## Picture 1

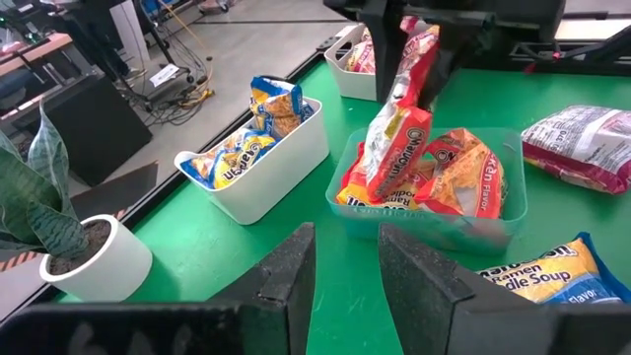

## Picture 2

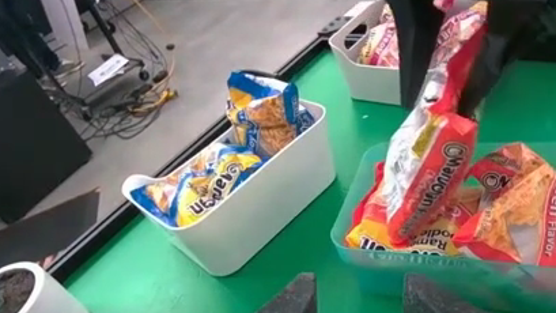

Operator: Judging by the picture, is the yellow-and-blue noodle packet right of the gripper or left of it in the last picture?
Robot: Left
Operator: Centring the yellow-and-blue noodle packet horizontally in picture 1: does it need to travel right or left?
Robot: Right
